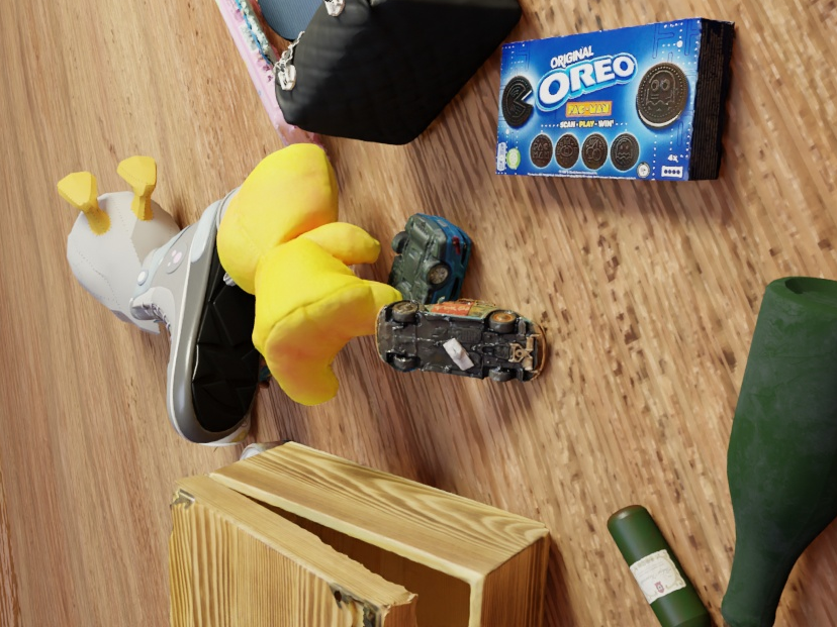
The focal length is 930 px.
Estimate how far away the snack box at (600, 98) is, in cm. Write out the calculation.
Edges: (498, 98), (727, 98)
Physical span across the view ≈ 12.8 cm
Span in the image = 727 - 498 = 229 px
Depth = focal length * physical span / span in the image = 930 * 12.8 / 229 = 52.0 cm
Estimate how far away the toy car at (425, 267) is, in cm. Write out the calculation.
Edges: (418, 212), (418, 307)
Physical span across the view ≈ 6.8 cm
Span in the image = 307 - 212 = 95 px
Depth = focal length * physical span / span in the image = 930 * 6.8 / 95 = 66.6 cm
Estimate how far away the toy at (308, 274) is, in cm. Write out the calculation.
Edges: (227, 202), (338, 389)
Physical span across the view ≈ 16.4 cm
Span in the image = sqrt((338 - 227)^2 + (389 - 202)^2) = 217 px
Depth = focal length * physical span / span in the image = 930 * 16.4 / 217 = 70.3 cm
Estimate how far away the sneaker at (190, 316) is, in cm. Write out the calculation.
Edges: (182, 229), (226, 442)
Physical span across the view ≈ 20.9 cm
Span in the image = sqrt((226 - 182)^2 + (442 - 229)^2) = 217 px
Depth = focal length * physical span / span in the image = 930 * 20.9 / 217 = 89.6 cm
